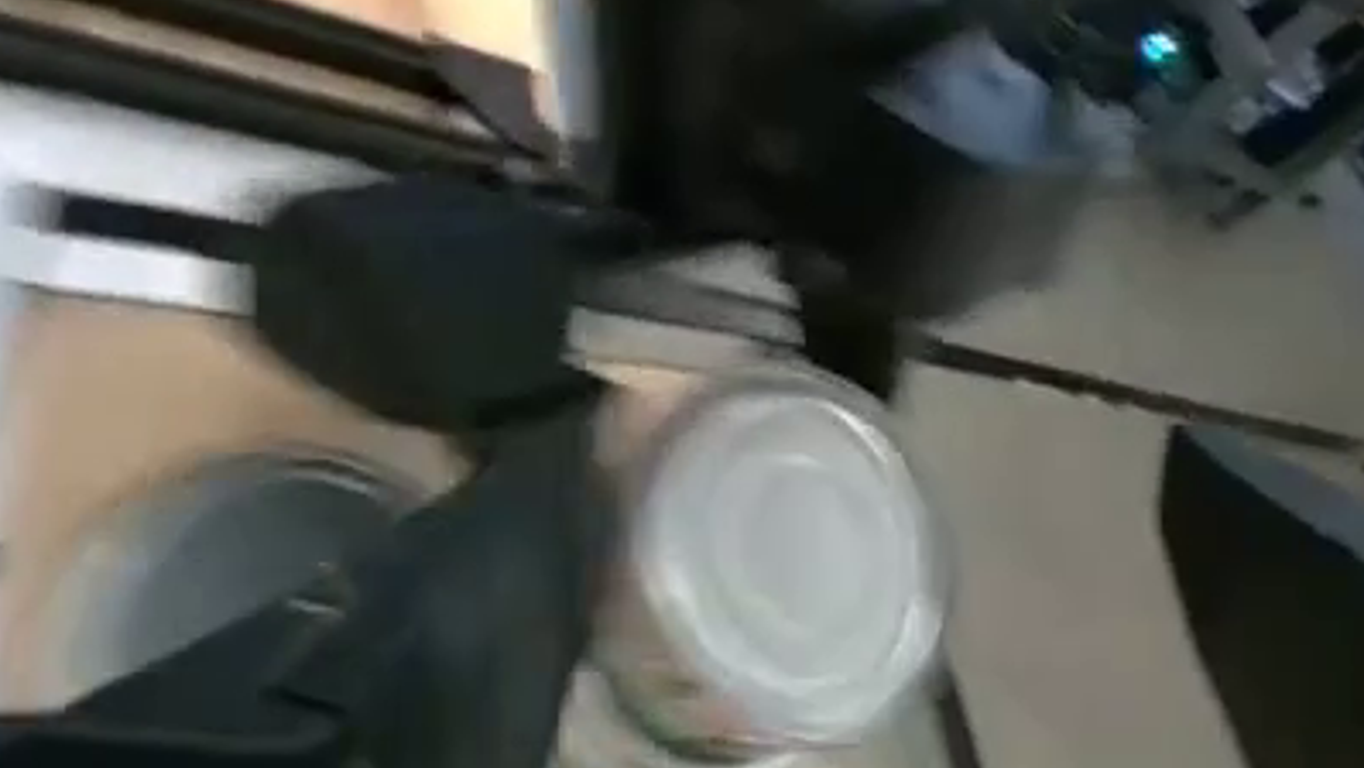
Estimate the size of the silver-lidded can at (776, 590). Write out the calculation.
Physical size ≈ 8.9 cm
Opposite edges: (746, 757), (815, 376)
Apparent size = sqrt((815 - 746)^2 + (757 - 376)^2) = 387 px
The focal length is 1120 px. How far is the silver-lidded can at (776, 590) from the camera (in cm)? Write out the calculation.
Distance = focal length * physical size / apparent size = 1120 * 8.9 / 387 = 25.8 cm
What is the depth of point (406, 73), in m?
0.567
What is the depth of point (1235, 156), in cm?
343.1
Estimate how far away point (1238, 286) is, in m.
3.510
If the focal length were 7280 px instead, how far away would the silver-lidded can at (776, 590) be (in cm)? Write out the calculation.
Distance = focal length * physical size / apparent size = 7280 * 8.9 / 387 = 167.4 cm
